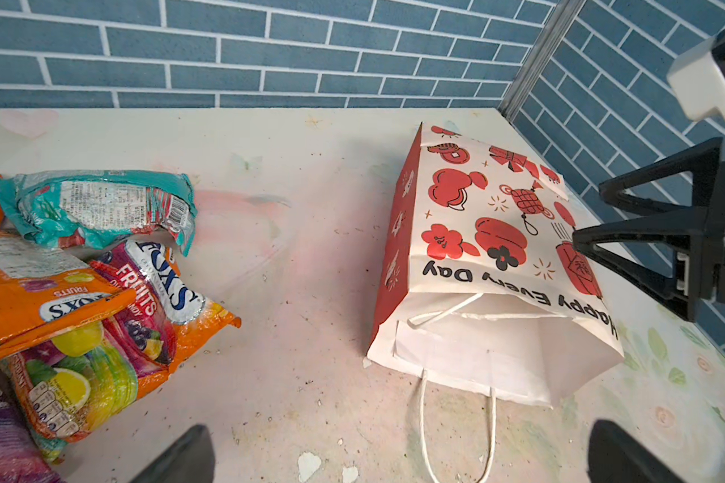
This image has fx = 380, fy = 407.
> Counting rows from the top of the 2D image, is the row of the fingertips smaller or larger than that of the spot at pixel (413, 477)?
smaller
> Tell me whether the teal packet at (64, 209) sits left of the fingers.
yes
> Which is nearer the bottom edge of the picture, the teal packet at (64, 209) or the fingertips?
the fingertips
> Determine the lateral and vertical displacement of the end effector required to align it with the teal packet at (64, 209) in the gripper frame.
266 mm to the left, 42 mm down
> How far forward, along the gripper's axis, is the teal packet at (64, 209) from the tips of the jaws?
roughly 219 mm
